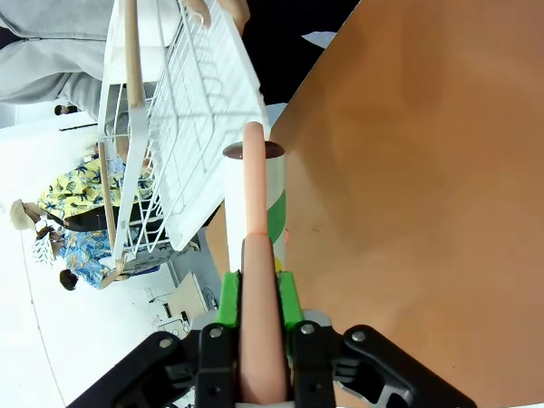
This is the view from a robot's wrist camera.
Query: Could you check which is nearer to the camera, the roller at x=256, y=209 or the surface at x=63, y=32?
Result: roller at x=256, y=209
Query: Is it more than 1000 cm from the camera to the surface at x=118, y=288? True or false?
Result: False.
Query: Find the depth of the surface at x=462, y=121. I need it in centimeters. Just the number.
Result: 33.2
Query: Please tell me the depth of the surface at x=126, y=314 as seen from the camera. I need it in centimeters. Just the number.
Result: 505.8
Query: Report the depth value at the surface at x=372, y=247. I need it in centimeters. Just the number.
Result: 49.9
